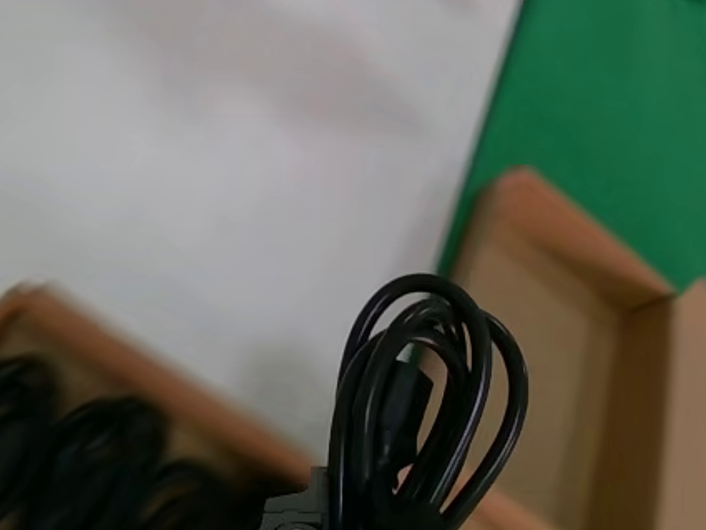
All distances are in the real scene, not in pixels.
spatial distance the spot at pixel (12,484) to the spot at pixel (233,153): 9.1 inches
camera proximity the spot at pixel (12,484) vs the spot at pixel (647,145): the spot at pixel (12,484)
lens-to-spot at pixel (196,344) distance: 14.2 inches
